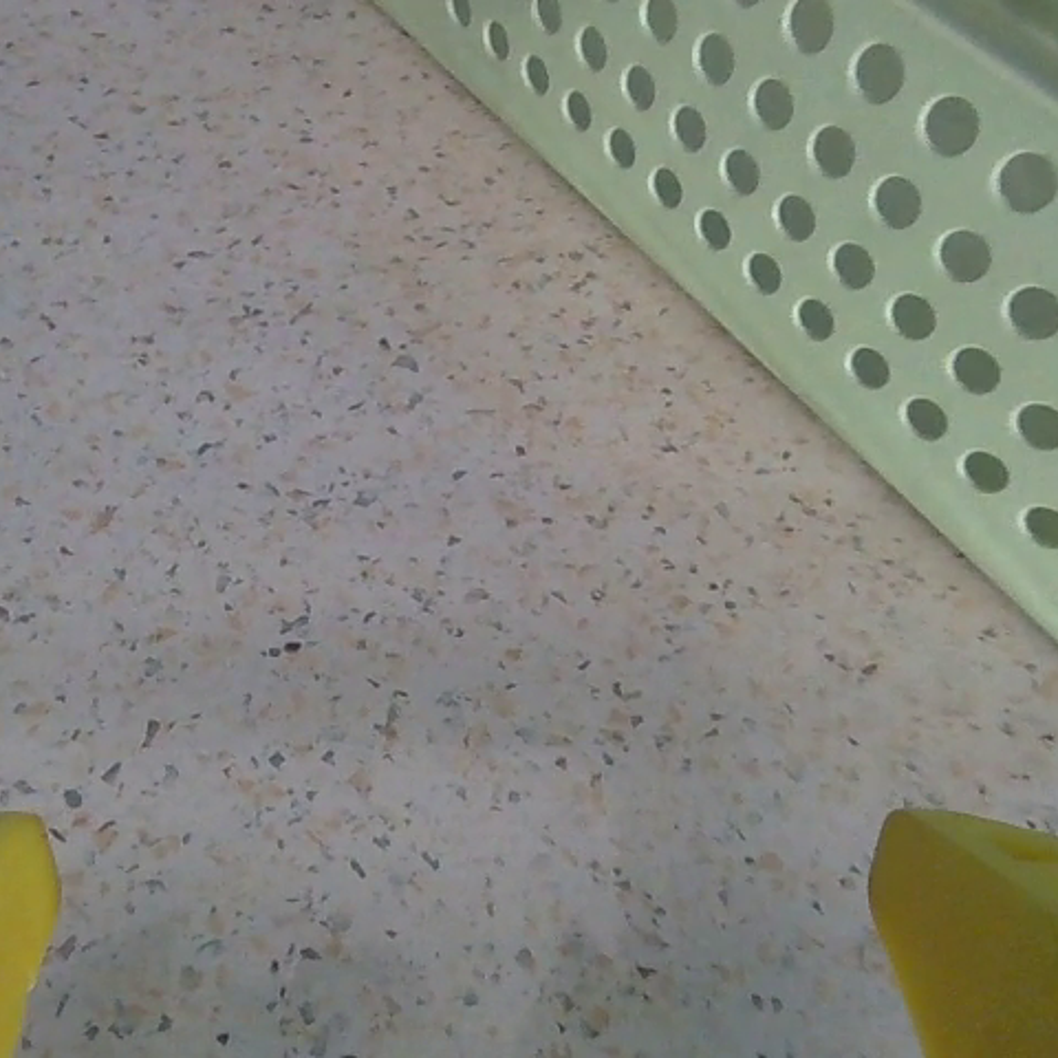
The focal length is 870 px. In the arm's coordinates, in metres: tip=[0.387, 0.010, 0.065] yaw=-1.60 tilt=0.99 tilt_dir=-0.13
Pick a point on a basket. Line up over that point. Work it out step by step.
Basket: at (898, 188)
Going straight down, the gripper lands at: (414, 916)
Error right in the image ≈ 0.075 m
Error up in the image ≈ 0.109 m
Image right, in the arm's axes = (cos(yaw), sin(yaw)) = (cos(-1.60), sin(-1.60)) = (-0.029, -1.000)
Image up, in the arm's axes = (-sin(yaw), cos(yaw)) = (1.000, -0.029)
Move = error right × image right + error up × image up = 0.075 × (-0.029, -1.000) + 0.109 × (1.000, -0.029) = (0.107, -0.078) m
Target = tip + move = (0.387, 0.010) + (0.107, -0.078) = (0.494, -0.068) m
Length of the move = √(0.107² + (-0.078)²) = 0.132 m
Lined up before moving (within 0.02 m)? 0.132 ≥ 0.02, so no
